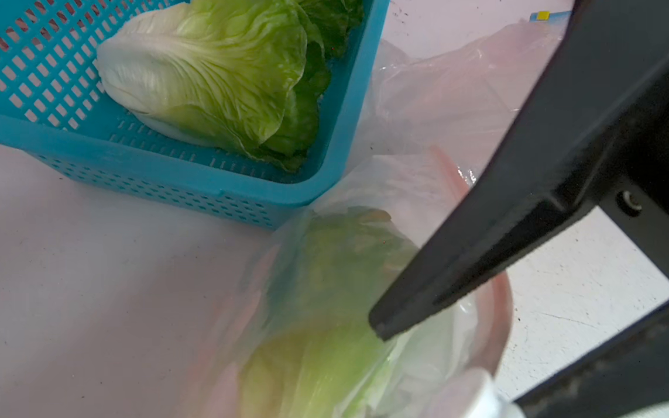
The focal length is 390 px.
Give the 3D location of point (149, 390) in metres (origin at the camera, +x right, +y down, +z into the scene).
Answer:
(-0.121, 0.113, 0.267)

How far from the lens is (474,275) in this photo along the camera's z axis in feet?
0.289

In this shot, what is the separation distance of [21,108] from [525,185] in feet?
1.179

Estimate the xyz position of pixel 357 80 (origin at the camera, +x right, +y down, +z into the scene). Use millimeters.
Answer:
(17, -84, 278)

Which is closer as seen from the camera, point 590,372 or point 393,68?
point 590,372

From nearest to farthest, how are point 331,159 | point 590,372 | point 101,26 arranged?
1. point 590,372
2. point 331,159
3. point 101,26

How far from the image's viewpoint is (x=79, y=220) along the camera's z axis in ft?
1.077

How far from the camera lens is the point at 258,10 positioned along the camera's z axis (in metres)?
0.297

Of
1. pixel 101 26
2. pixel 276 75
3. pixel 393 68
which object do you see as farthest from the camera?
pixel 393 68

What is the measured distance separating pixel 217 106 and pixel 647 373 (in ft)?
0.970

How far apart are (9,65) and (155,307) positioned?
0.615ft

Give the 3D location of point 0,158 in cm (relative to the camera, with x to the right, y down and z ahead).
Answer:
(-27.4, -3.8, 35.3)

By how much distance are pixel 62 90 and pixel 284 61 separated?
0.619 ft

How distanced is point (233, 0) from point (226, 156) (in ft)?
0.394

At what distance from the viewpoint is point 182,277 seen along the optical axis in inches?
12.11

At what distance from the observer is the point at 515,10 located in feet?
1.713

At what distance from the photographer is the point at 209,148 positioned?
0.372 metres

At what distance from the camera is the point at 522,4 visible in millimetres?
532

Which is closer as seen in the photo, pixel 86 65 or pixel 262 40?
pixel 262 40

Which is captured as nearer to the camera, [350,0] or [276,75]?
[276,75]

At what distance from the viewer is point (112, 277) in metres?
0.306

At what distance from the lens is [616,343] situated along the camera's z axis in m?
0.062

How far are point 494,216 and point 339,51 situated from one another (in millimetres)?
353
